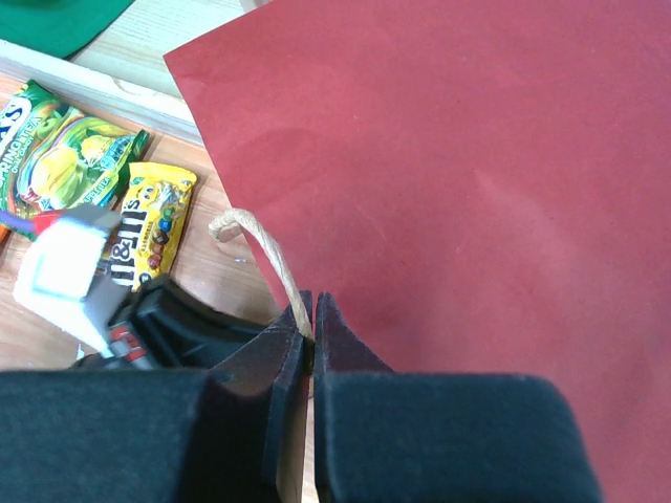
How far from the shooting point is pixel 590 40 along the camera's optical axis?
0.221 metres

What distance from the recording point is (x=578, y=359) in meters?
0.169

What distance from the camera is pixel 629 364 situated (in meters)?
0.168

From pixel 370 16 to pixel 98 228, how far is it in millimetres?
185

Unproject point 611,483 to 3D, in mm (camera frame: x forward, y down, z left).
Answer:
(163, 95, -112)

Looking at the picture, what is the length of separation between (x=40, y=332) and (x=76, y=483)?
0.408 metres

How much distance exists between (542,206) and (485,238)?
33mm

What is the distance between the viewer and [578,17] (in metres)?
0.228

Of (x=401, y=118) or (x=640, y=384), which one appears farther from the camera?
(x=401, y=118)

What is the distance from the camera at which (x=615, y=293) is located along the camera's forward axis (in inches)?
6.90

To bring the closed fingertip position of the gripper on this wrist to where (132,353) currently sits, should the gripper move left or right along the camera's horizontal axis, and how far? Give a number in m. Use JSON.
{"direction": "left", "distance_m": 0.099}

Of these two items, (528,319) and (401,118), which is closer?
(528,319)

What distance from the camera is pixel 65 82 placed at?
351mm

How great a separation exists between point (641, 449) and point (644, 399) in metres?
0.019

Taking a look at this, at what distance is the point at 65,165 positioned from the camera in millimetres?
349

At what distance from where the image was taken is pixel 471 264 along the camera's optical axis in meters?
0.181

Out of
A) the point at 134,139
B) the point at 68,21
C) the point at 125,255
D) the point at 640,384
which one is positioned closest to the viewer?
the point at 640,384

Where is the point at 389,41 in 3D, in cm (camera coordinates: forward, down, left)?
(22.0, -11.3, -3.1)

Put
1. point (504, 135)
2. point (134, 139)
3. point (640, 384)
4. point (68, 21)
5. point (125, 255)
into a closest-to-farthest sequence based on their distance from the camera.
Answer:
point (640, 384), point (504, 135), point (125, 255), point (134, 139), point (68, 21)

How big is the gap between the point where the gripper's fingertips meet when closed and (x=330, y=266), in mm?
35

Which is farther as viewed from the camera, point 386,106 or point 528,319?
point 386,106

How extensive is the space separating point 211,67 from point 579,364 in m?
0.232

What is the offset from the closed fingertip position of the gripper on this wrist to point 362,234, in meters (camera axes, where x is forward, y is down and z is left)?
(0.038, -0.026, -0.020)

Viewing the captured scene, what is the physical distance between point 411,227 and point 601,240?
0.086 meters

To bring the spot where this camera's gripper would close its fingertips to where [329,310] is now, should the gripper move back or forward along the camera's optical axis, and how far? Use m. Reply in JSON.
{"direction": "back", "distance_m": 0.029}

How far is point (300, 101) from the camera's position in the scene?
0.211 metres

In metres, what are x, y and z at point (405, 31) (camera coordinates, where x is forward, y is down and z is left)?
(0.222, -0.119, -0.040)
